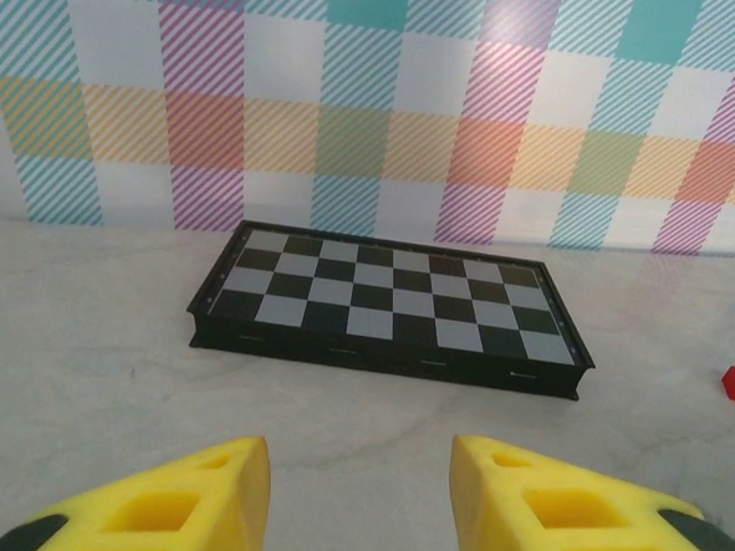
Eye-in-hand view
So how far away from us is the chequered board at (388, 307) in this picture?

46.0 cm from the camera.

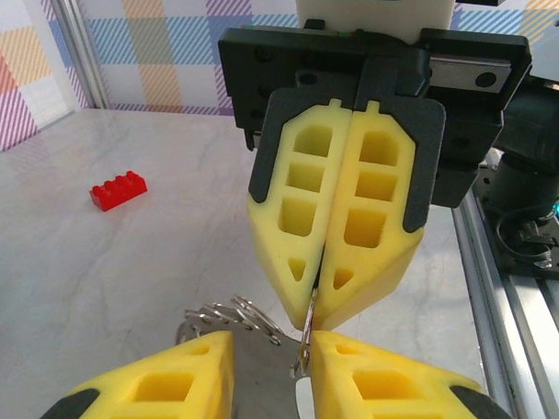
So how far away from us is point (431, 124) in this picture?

10.3 cm from the camera.

